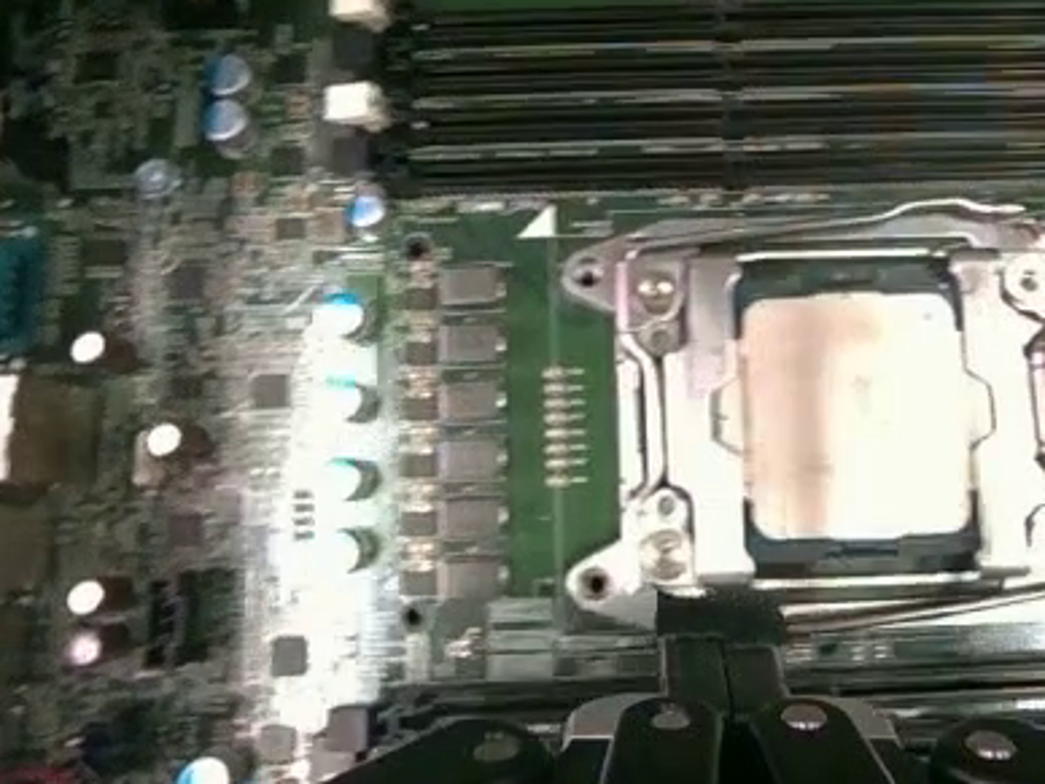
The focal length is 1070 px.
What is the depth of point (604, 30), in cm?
21.2
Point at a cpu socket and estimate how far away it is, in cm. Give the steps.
Pixel: (847, 392)
Opposite edges: (819, 215), (847, 583)
Size in the image = √((847 − 819)² + (583 − 215)²) = 369 px
Physical size ≈ 6.7 cm
Distance from the camera = focal length × physical size ÷ size in the image = 1070 × 6.7 ÷ 369 = 19.4 cm
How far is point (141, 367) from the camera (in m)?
0.198
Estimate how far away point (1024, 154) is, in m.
0.209
